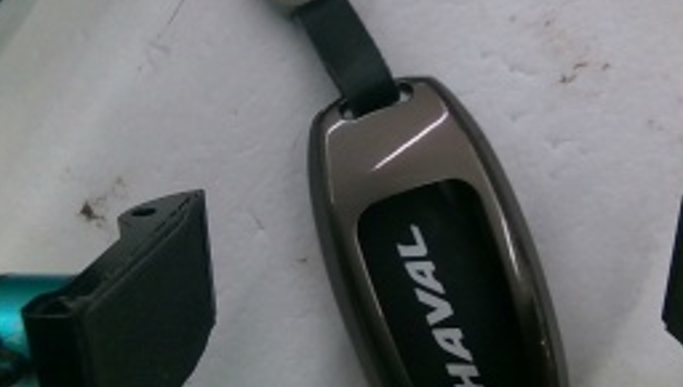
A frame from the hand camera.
What's the camera's distance to the point at (516, 321)?
Answer: 111mm
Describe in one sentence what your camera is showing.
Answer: A dark metallic Haval key fob with a black strap lies on a white, slightly dirty surface, with a black gripper finger at the left and a bit of black at the right edge.
Depth to the point at (9, 148), please.
Answer: 140mm
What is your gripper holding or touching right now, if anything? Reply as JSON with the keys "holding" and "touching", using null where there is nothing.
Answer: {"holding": null, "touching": null}
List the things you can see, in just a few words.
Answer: key fob, black strap, gripper fingers, white surface
